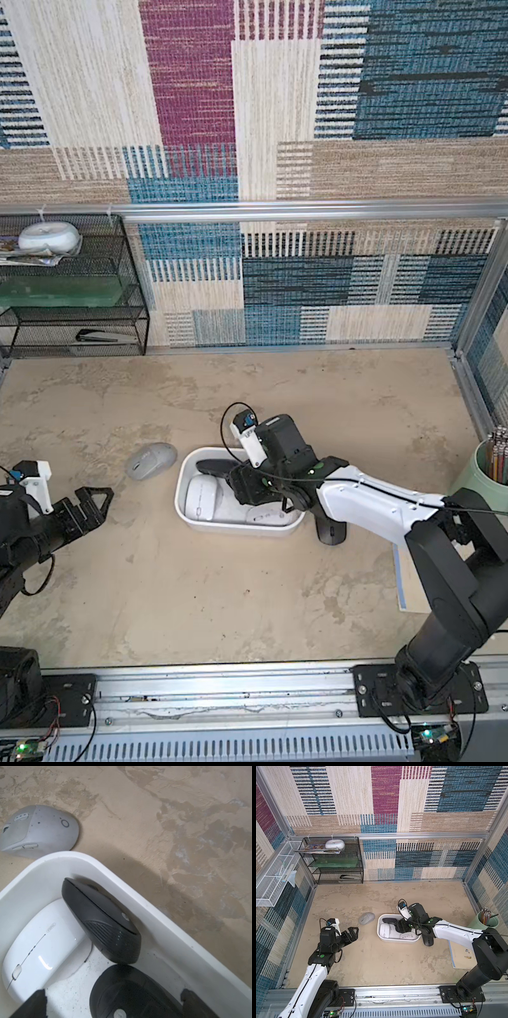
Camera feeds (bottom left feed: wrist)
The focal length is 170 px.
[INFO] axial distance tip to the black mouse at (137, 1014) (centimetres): 2.6
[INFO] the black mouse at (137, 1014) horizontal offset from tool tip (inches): right: 0.7
